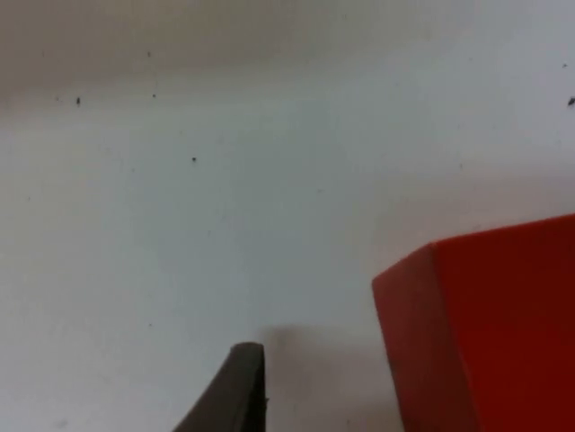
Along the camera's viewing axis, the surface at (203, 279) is 5.5 inches out.
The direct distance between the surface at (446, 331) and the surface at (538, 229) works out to 1.0 inches.
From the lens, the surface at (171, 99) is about 5.9 inches away.
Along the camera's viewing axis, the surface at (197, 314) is 5.5 inches out.
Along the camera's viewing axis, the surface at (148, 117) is 5.9 inches out.
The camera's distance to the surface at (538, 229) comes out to 3.9 inches.
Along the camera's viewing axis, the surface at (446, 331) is 3.8 inches out.
